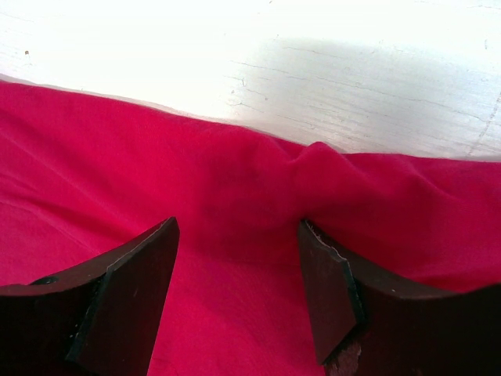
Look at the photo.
Input: What's the along-axis gap between the gripper tips and the red cloth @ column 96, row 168? [mm]
Output: 52mm from the fingertips.
Input: gripper has to go right for the red cloth? Yes or no?
Output: No.
